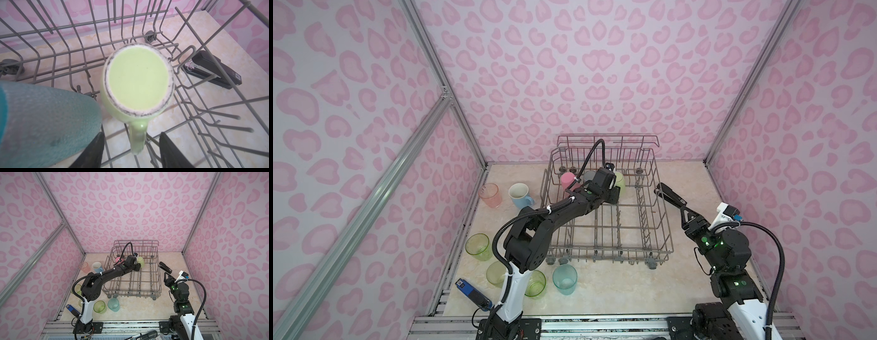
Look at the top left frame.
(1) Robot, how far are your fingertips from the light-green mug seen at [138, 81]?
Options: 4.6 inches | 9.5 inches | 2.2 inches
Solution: 2.2 inches
